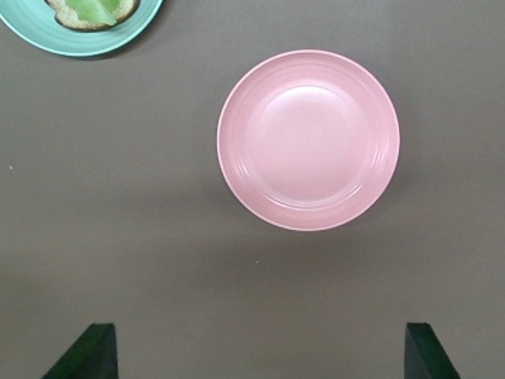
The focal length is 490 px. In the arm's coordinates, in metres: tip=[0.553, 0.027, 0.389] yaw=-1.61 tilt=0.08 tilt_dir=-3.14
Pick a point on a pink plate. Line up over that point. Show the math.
Pink plate: pixel (307, 137)
Going straight down, the gripper lands at: (282, 146)
Offset right in the image ≈ 0.029 m
Offset up in the image ≈ 0.010 m
Image right, in the arm's axes = (cos(yaw), sin(yaw)) = (cos(-1.61), sin(-1.61)) = (-0.039, -0.999)
Image up, in the arm's axes = (-sin(yaw), cos(yaw)) = (0.999, -0.039)
Move = offset right × image right + offset up × image up = 0.029 × (-0.039, -0.999) + 0.010 × (0.999, -0.039) = (0.009, -0.029) m
Target = tip + move = (0.553, 0.027) + (0.009, -0.029) = (0.562, -0.002) m
Length of the move = √(0.009² + (-0.029)²) = 0.030 m
Already lined up (within 0.02 m)? 0.030 ≥ 0.02, so no
